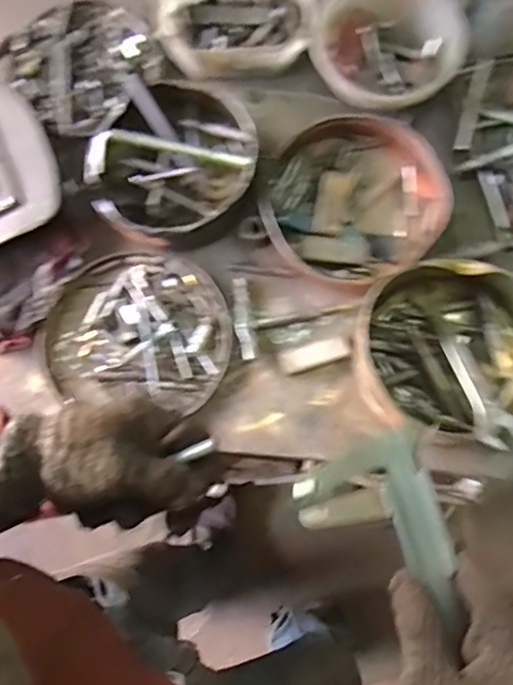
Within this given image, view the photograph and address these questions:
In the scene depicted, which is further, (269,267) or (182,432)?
(269,267)

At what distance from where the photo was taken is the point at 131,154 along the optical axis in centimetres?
65.7

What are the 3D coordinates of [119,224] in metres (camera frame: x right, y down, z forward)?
(-0.146, -0.127, 0.625)

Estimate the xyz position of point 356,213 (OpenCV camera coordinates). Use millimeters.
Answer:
(117, -151, 649)

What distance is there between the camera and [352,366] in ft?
2.029

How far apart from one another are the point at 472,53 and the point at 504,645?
704 millimetres

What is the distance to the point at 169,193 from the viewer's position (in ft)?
2.120

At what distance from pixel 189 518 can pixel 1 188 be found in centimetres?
43.8

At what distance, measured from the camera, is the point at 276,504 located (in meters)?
1.285

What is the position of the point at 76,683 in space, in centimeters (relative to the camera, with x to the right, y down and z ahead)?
(-11.1, 21.2, 36.1)

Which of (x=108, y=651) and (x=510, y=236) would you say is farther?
(x=510, y=236)

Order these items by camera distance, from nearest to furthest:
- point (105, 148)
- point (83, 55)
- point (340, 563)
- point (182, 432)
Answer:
point (182, 432), point (105, 148), point (83, 55), point (340, 563)

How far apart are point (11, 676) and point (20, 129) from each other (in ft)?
1.987

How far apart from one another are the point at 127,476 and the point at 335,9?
1.833ft

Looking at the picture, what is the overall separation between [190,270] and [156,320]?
0.068m

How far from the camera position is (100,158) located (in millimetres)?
630

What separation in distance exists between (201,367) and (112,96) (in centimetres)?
34.0

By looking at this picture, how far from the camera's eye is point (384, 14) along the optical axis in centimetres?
66.6

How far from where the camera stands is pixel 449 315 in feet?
2.094

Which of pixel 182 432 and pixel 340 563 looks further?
pixel 340 563

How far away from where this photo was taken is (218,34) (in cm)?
67.0

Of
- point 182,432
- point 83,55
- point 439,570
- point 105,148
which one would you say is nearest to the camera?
point 439,570

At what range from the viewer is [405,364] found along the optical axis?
59.7cm
